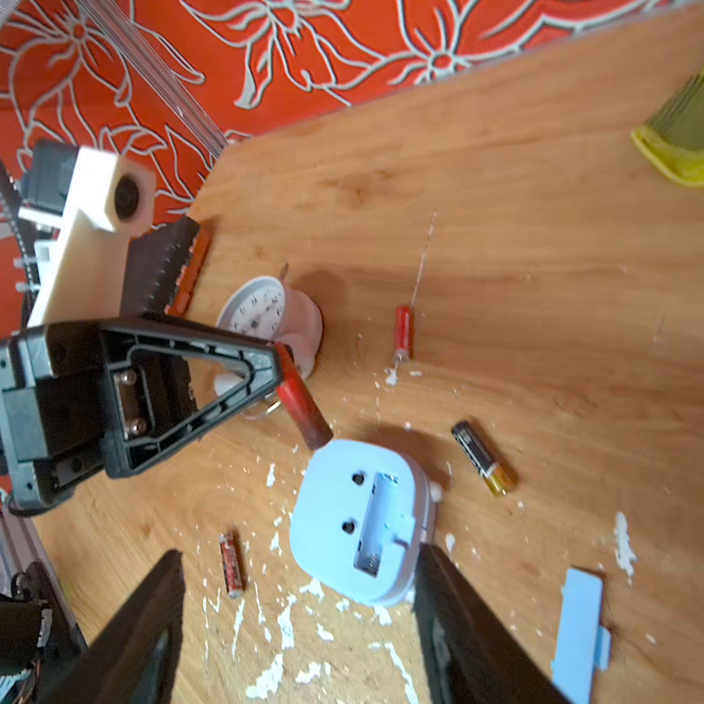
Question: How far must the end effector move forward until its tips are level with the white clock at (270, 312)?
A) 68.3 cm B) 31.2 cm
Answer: B)

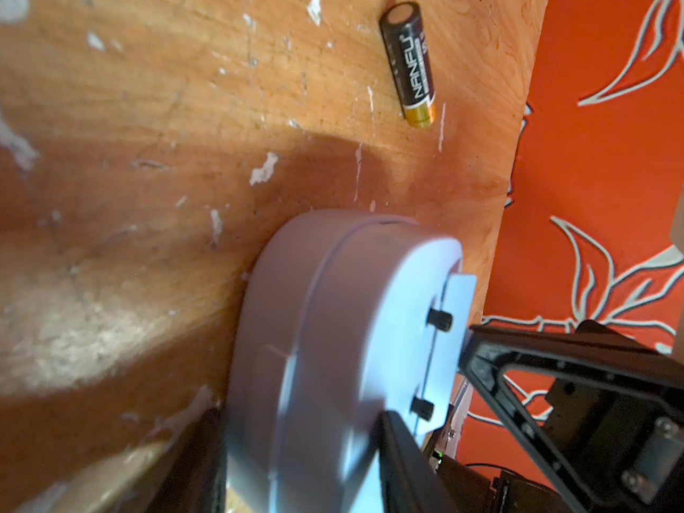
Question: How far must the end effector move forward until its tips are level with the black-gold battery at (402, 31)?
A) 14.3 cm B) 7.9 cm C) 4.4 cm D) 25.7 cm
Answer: B)

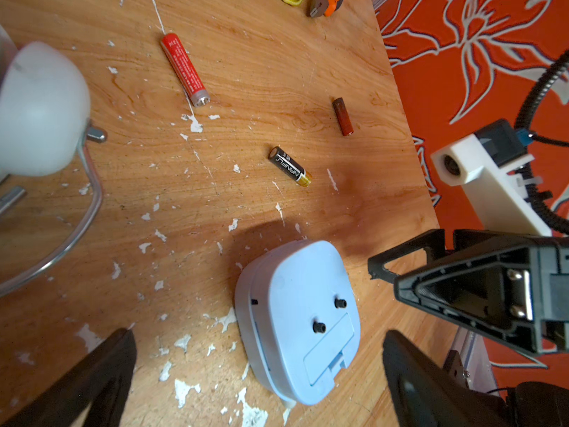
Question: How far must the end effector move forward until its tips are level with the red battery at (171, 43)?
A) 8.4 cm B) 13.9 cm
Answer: B)

